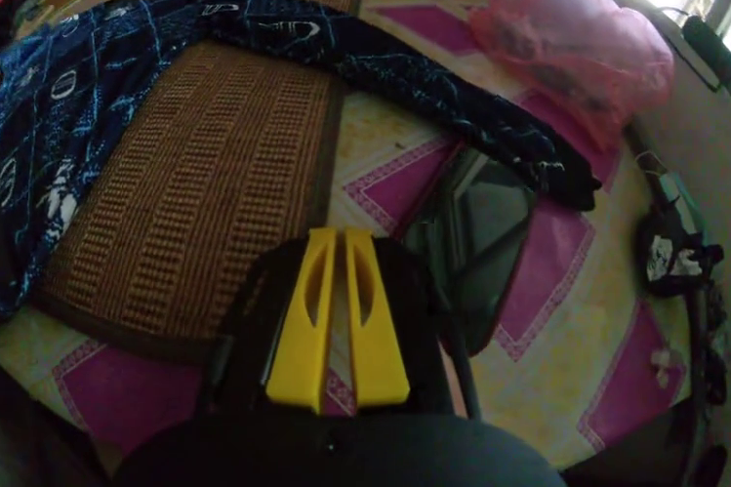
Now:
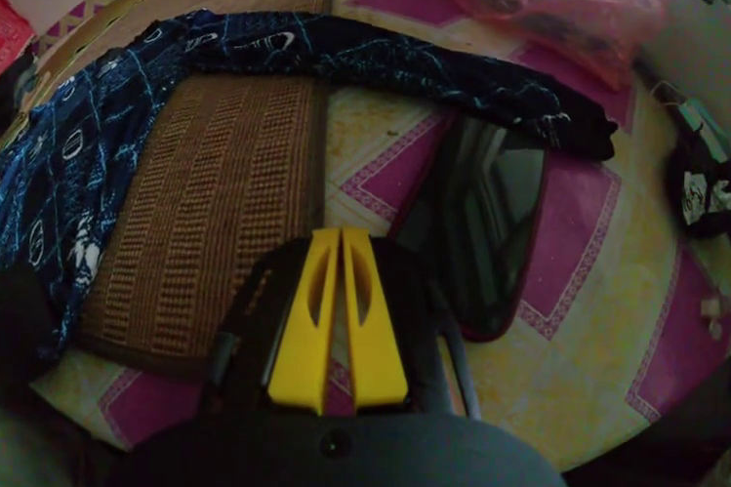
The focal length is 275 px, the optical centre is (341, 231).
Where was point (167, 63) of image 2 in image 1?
[180, 23]
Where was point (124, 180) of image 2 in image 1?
[116, 133]
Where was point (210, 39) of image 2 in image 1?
[230, 9]
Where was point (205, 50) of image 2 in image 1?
[225, 19]
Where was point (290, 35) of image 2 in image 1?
[315, 26]
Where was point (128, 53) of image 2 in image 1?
[140, 3]
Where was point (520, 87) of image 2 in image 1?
[524, 130]
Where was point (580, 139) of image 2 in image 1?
[567, 188]
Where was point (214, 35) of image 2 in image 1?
[235, 7]
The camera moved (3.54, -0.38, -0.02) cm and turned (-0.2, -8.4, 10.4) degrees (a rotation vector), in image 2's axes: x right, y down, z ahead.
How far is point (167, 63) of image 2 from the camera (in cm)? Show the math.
In image 1: (180, 23)
Lens distortion: too large to triangulate
Depth by eye ≈ 41.9 cm
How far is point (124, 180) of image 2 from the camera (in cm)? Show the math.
In image 1: (116, 133)
Lens distortion: too large to triangulate
Depth by eye ≈ 29.8 cm
